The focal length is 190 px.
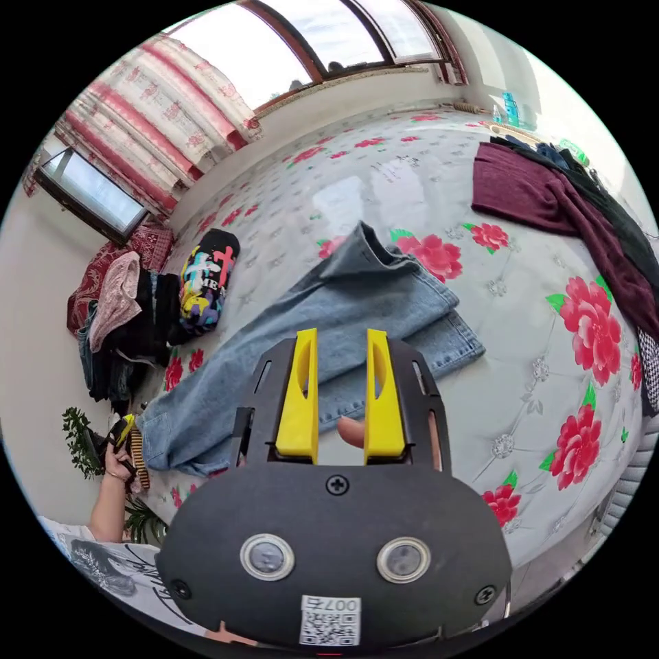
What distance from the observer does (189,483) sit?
1.222 feet

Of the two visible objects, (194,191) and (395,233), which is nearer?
(395,233)

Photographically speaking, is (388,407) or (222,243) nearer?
(388,407)

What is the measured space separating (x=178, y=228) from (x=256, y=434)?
89.51 inches

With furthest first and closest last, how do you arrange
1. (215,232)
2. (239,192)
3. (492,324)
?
(239,192) → (215,232) → (492,324)

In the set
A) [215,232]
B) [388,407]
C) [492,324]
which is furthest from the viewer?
[215,232]

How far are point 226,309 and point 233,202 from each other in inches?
38.98

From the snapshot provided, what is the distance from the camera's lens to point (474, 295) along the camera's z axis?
273 mm

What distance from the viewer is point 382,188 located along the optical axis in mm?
467

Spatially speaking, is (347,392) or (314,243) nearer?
(347,392)

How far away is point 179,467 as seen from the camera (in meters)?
0.364

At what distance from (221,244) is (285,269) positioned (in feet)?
0.908

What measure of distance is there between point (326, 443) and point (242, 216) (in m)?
1.034

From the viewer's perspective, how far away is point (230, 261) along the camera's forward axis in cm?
56.5

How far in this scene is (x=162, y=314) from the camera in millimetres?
583

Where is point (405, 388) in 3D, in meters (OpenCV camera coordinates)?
(0.032, 0.022, 0.077)

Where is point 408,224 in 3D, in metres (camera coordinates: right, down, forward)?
(0.181, -0.257, 0.381)

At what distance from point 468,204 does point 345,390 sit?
1.695 feet

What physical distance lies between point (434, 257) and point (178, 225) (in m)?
2.188

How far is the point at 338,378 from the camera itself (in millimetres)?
304

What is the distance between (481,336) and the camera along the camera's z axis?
0.248 metres

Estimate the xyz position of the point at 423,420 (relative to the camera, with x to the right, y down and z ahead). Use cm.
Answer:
(3.6, 3.2, 6.5)

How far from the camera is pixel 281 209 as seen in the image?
0.647 metres
